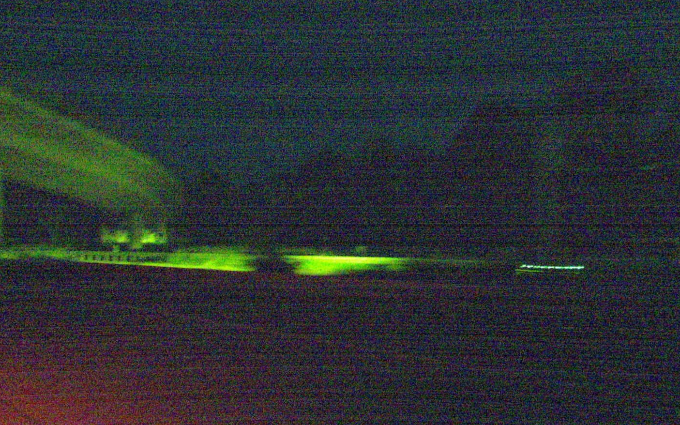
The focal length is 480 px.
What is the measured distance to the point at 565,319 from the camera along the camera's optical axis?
591 cm

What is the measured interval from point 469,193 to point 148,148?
42116 millimetres

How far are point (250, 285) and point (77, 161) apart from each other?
70.9 ft

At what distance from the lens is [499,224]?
5100 cm

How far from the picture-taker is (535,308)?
6.13 metres

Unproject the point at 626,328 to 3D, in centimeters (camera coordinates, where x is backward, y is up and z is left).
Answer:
(-610, -140, -351)

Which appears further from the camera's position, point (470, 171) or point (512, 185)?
point (470, 171)

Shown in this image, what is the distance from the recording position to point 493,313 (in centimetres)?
721

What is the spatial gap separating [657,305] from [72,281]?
13599 millimetres

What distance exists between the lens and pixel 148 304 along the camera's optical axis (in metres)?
10.3

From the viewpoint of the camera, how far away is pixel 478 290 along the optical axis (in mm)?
6555

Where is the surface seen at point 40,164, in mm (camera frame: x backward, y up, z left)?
(-24556, 2426, 15671)

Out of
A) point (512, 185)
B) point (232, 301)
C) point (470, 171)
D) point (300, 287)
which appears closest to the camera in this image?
point (300, 287)

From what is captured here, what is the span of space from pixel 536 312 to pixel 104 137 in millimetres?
23805

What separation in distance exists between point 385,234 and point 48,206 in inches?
1809

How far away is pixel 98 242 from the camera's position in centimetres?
6218

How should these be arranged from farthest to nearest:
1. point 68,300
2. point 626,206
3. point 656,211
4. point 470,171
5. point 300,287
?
point 470,171, point 626,206, point 656,211, point 68,300, point 300,287

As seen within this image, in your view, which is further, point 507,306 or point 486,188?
point 486,188

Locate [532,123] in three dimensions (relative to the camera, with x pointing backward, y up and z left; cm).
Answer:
(-4787, 827, -1844)

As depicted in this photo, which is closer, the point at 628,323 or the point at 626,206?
the point at 628,323

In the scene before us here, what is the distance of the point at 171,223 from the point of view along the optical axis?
70.2m

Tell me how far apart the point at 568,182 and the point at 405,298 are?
1634 inches

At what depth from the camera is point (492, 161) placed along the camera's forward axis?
195 feet
